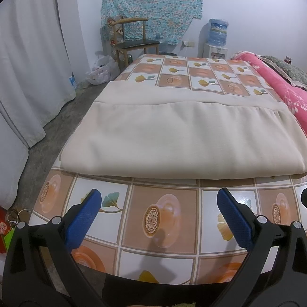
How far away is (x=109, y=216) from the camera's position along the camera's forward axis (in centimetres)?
17.7

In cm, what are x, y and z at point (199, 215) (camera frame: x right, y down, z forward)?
(6.0, 8.2, 17.2)

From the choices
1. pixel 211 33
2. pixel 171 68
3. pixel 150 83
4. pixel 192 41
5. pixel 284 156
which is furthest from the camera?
pixel 192 41

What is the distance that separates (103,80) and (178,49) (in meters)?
1.13

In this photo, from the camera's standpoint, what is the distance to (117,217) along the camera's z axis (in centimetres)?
17.6

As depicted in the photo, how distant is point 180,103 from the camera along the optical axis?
24.5 cm

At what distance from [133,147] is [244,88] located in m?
0.43

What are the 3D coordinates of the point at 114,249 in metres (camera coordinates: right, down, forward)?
(-0.051, 0.122, 0.150)

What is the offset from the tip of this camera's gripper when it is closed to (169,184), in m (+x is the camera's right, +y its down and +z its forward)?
(0.017, 0.011, 0.071)

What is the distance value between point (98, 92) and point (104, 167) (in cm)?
141.3

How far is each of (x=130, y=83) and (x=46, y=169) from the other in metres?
0.89

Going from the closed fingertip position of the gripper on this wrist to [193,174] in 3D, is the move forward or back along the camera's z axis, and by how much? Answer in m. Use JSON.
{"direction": "forward", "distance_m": 0.053}

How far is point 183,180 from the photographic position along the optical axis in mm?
204

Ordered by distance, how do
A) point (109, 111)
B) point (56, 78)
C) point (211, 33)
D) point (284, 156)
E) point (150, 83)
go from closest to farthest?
point (284, 156)
point (109, 111)
point (150, 83)
point (56, 78)
point (211, 33)

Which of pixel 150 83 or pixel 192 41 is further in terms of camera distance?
pixel 192 41

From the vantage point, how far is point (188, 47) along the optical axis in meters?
1.58

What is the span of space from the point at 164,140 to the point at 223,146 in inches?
3.36

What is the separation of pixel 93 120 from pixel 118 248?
8.73 inches

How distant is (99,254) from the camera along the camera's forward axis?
0.477 feet

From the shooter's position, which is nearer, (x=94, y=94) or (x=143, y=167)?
(x=143, y=167)

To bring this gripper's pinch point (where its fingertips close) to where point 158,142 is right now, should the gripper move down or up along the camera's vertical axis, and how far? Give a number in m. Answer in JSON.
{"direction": "up", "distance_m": 0.048}

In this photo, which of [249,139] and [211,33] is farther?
[211,33]

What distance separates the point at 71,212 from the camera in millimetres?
70

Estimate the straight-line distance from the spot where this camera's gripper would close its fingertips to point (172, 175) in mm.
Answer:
62

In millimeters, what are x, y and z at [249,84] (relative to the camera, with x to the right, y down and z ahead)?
(346, -251, 398)

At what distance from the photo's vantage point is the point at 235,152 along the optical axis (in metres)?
0.18

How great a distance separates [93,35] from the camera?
1.26 m
